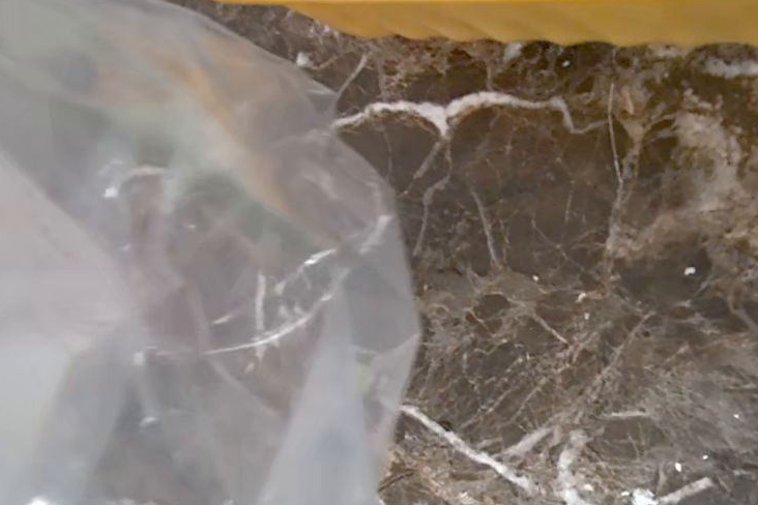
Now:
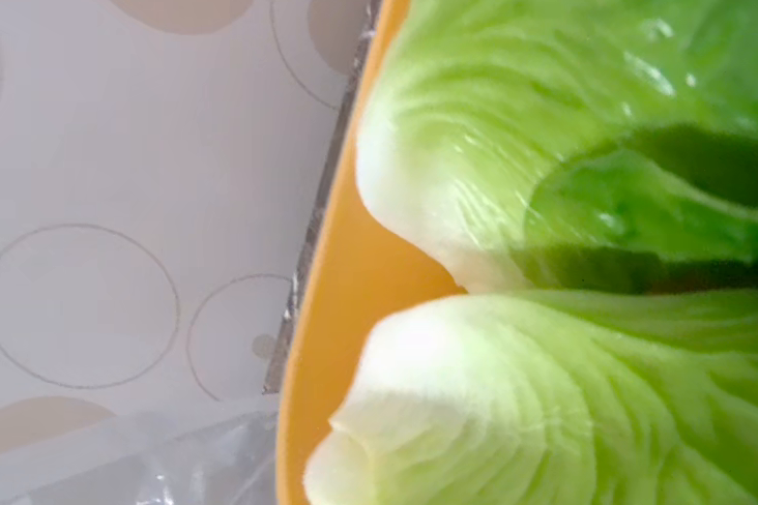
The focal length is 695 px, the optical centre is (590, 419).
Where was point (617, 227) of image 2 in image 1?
out of view
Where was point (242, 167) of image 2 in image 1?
out of view
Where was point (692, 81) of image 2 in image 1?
out of view
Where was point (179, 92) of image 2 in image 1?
out of view
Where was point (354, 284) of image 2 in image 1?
out of view
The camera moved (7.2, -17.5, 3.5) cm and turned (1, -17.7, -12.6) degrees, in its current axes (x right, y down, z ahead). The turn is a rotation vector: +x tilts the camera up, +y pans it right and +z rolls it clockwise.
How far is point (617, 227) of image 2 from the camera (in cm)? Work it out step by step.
Match in image 1: out of view, so can't triangulate
Depth by eye ≈ 11.4 cm
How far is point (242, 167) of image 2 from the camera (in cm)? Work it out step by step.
Match in image 1: out of view, so can't triangulate
Depth by eye ≈ 47.4 cm
